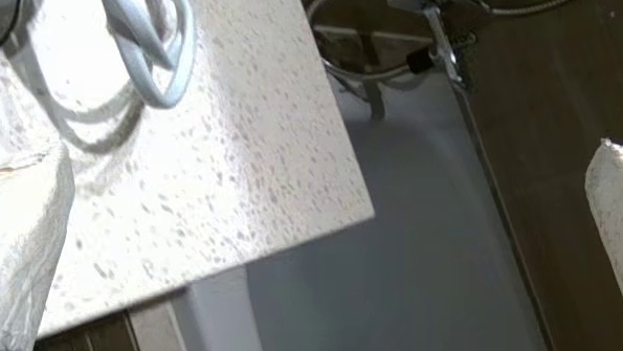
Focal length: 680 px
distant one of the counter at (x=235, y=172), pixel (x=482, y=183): pixel (x=482, y=183)
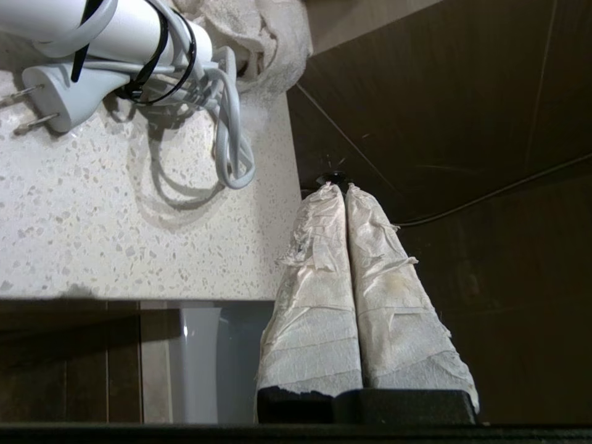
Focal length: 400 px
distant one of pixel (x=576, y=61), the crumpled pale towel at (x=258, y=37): pixel (x=576, y=61)
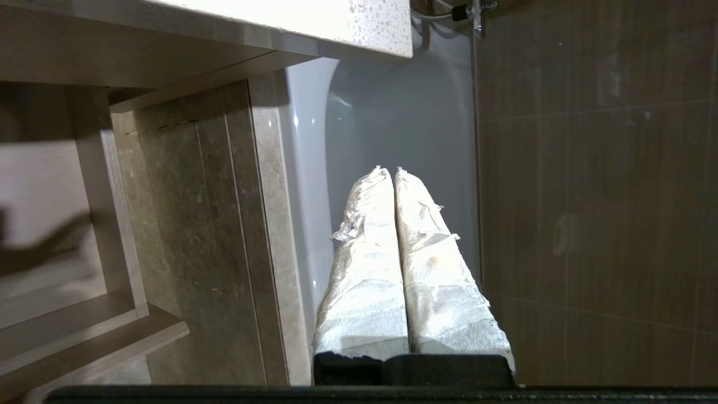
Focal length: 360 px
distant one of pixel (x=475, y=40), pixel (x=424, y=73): pixel (x=475, y=40)
